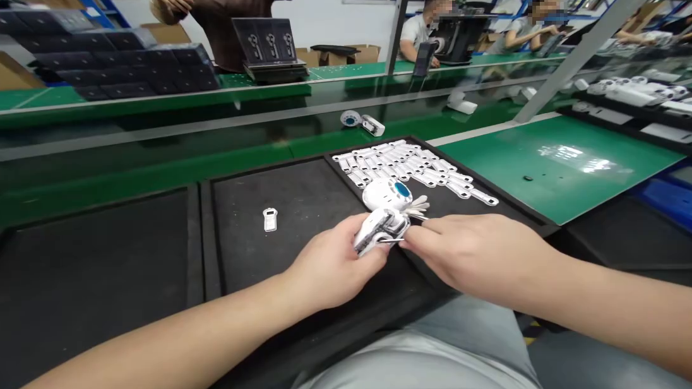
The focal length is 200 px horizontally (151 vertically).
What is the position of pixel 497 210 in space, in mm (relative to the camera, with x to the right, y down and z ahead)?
(302, 40, 389)

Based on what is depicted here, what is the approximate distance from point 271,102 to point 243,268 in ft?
4.051

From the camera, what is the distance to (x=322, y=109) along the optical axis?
1.133m

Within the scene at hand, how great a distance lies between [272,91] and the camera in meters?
0.954

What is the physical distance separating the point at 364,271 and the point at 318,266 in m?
0.043

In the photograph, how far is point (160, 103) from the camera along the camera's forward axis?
89.6 cm

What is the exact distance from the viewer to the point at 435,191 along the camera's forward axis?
0.424m

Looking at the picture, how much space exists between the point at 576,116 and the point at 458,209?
856mm

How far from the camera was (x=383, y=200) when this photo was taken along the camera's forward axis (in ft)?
0.784

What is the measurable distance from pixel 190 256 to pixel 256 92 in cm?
106.0

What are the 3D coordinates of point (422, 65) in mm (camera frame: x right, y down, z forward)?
(439, -974, 1025)

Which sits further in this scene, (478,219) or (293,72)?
(293,72)

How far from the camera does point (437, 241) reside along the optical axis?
0.532ft

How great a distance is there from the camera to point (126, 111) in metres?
0.900

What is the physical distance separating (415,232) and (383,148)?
39.6 centimetres

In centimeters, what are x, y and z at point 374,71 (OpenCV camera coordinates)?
(17.4, -98.0, 109.2)

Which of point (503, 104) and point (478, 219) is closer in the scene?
point (478, 219)

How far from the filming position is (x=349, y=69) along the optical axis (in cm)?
112.6

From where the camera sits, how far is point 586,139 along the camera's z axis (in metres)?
0.599

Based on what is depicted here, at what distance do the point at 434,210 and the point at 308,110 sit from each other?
1.100 m
